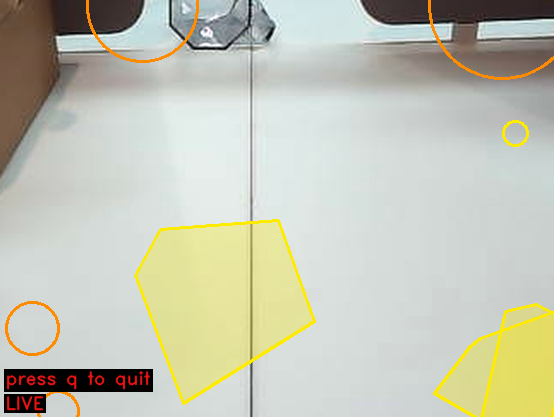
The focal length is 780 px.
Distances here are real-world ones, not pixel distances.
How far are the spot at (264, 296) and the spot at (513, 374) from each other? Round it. approximately 12 centimetres
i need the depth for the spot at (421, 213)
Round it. approximately 46 centimetres
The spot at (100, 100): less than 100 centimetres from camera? yes
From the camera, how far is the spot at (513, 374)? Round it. approximately 35 centimetres
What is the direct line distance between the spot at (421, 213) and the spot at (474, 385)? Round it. approximately 14 centimetres
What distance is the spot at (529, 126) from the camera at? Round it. approximately 57 centimetres
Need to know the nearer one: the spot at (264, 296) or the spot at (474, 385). the spot at (474, 385)
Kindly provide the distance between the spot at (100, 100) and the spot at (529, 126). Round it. approximately 33 centimetres
